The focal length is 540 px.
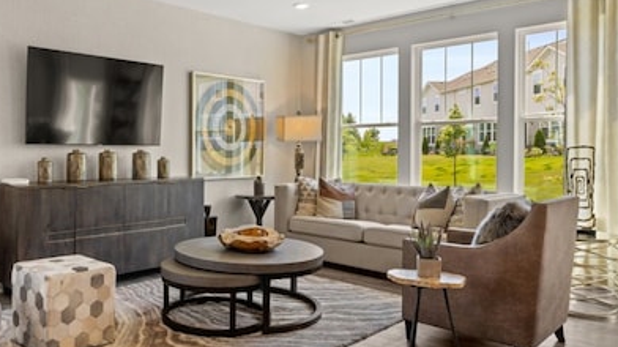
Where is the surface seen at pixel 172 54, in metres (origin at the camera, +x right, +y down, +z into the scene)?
(-1.41, -1.23, 5.40)

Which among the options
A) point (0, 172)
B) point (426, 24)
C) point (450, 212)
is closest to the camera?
point (0, 172)

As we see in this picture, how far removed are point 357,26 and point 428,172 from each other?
1.93 metres

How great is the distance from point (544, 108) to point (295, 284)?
116 inches

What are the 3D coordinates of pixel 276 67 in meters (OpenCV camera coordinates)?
(-0.41, -1.32, 6.64)

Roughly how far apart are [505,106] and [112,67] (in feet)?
12.3

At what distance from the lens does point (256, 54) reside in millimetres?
6354

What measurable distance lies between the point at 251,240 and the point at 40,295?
130 cm

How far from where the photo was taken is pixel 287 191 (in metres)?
5.72

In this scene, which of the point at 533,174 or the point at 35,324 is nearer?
the point at 35,324

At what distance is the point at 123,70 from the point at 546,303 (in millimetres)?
3894

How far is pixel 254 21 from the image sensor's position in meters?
6.13

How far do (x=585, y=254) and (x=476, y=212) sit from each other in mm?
1061

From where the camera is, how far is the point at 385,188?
5.74 meters

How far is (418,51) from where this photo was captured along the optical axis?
19.7 feet

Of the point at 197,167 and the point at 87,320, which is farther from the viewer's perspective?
the point at 197,167

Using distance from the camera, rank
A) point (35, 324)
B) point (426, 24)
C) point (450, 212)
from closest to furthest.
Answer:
point (35, 324), point (450, 212), point (426, 24)

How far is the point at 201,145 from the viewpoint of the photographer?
18.7 feet

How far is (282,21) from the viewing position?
616cm

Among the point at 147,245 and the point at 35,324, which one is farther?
the point at 147,245

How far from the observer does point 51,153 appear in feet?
14.6

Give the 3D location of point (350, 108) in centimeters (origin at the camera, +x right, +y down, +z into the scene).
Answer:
(49, -80, 661)

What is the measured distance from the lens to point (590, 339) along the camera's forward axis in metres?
3.51
